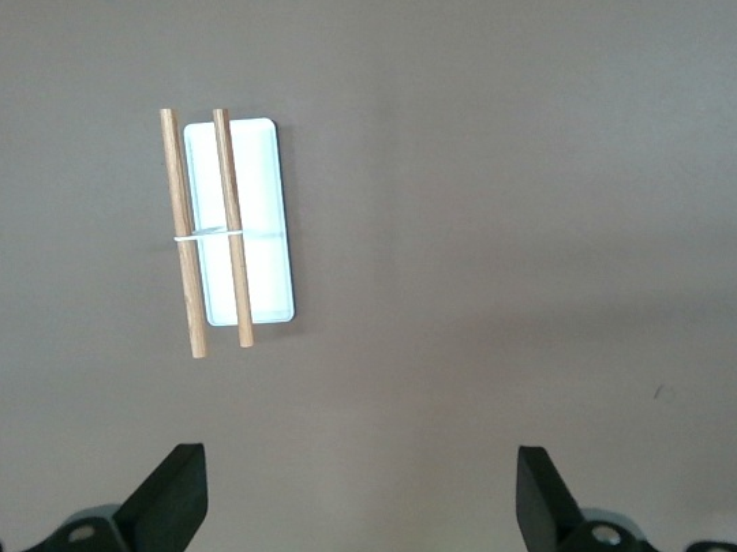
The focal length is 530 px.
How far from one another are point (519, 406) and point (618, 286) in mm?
192

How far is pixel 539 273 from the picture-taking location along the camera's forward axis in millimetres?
628

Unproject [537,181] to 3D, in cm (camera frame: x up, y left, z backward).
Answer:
(11.1, -19.8, -61.3)

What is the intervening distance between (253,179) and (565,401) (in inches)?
18.49

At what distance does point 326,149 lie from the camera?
622 millimetres

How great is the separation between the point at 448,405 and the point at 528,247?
0.220 m

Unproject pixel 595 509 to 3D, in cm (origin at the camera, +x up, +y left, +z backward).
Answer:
(-30.3, -29.5, -66.8)

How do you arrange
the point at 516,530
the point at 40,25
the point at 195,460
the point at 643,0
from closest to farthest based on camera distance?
the point at 195,460 < the point at 643,0 < the point at 40,25 < the point at 516,530

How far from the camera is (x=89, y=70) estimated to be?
62.5 cm

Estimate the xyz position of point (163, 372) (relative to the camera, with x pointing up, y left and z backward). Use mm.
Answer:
(-122, 258, -676)

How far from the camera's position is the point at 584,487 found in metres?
0.666

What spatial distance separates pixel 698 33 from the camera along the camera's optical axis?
1.892 ft

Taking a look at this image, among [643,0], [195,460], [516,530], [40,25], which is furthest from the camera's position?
[516,530]

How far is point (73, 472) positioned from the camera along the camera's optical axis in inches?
27.71

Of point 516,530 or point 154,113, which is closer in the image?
point 154,113

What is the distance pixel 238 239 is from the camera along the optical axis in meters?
0.538

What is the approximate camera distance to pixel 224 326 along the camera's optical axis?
2.172ft

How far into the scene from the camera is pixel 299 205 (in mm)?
634

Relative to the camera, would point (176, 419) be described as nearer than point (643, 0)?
No

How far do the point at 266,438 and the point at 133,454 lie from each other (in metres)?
0.177

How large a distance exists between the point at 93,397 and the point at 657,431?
719 mm

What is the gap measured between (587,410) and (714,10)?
1.606 ft

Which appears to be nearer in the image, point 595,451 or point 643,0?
point 643,0
